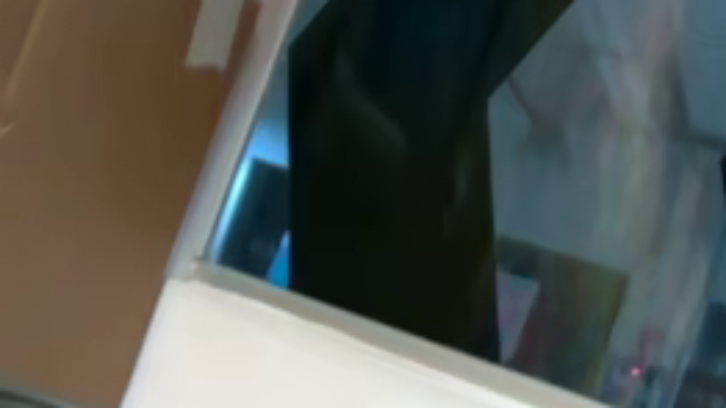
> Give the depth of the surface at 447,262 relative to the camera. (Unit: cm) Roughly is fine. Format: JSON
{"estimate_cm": 74}
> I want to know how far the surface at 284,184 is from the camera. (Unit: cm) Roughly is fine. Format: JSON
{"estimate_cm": 82}
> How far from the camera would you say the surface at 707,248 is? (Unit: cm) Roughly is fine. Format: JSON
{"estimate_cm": 67}
